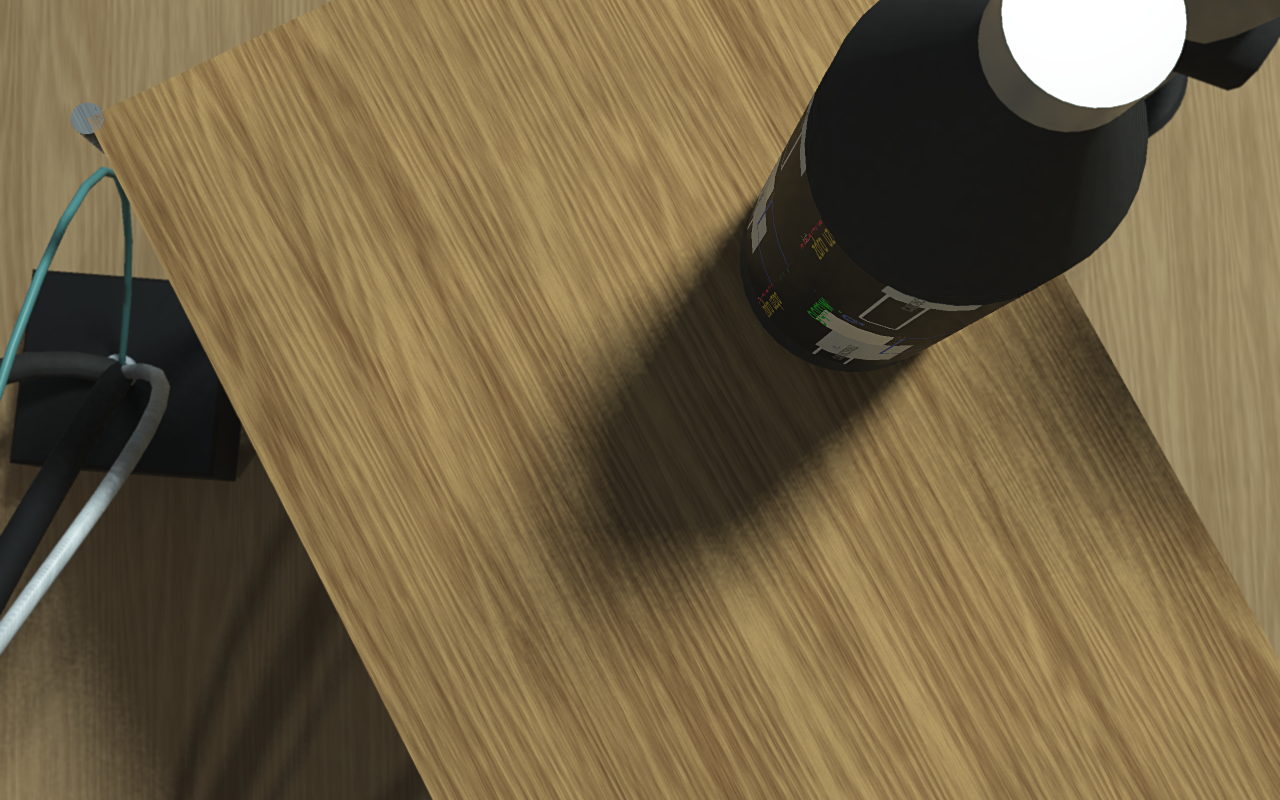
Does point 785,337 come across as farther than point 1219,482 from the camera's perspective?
No

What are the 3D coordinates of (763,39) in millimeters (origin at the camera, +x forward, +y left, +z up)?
(412, -37, 109)

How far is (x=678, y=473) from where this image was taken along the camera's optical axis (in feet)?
1.302

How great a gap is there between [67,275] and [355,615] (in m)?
0.353

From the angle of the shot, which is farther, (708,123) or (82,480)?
(82,480)

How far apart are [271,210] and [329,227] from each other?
18 millimetres

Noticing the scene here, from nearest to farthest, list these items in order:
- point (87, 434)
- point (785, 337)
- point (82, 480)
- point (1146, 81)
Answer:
point (1146, 81)
point (785, 337)
point (87, 434)
point (82, 480)

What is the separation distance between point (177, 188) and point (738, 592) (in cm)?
20.2

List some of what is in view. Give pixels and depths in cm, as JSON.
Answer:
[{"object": "bottle", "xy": [952, 169], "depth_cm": 25.0}]

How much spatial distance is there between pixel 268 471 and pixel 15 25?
0.450m

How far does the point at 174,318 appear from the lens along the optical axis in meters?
0.657

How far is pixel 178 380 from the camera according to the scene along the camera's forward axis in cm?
65.4

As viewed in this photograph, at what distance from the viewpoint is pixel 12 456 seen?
64.6cm

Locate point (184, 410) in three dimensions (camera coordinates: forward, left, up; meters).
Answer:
(0.652, 0.218, -0.005)

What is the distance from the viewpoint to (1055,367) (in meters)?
0.406

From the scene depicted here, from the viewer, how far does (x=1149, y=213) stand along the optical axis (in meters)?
0.738

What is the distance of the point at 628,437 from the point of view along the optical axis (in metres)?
0.397

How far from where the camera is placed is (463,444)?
15.54 inches
